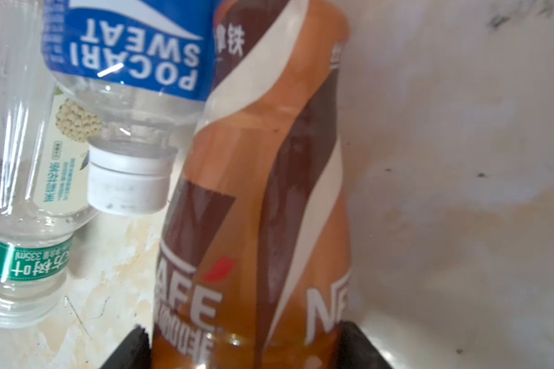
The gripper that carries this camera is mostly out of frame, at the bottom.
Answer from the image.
How far ahead of the fingertips is the blue-labelled bottle @ (139,14), measured along the gripper's pointing direction (inches)? Leave out the unit.
Answer: 1
Is the blue-labelled bottle @ (139,14) on the left or right of the gripper as seen in the photo?
Answer: left
alignment move for the brown coffee bottle @ (257,190) (inches)? Leave out the unit. Positive means right and up.
Answer: +0, +2
What's the distance from my viewpoint to the brown coffee bottle @ (257,190) (inches)? Leave out the unit.
Answer: 3
In the gripper frame, how far must I translate up or down so I'm aligned with the blue-labelled bottle @ (139,14) (inches)? Leave out the unit. Count up as positive.
Answer: +3
